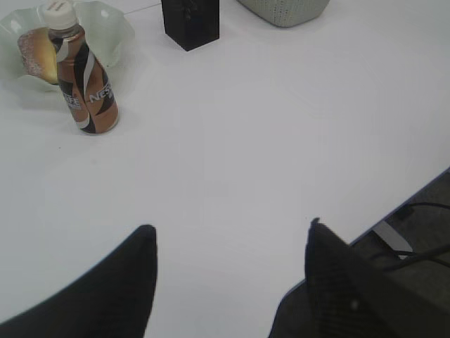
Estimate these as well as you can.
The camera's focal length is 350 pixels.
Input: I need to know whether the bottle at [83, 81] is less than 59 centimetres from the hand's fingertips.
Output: Yes
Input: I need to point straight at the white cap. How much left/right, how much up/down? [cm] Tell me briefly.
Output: Roughly 17.1 centimetres left and 8.0 centimetres up.
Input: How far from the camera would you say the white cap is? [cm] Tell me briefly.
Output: I'd say 35.4 centimetres.
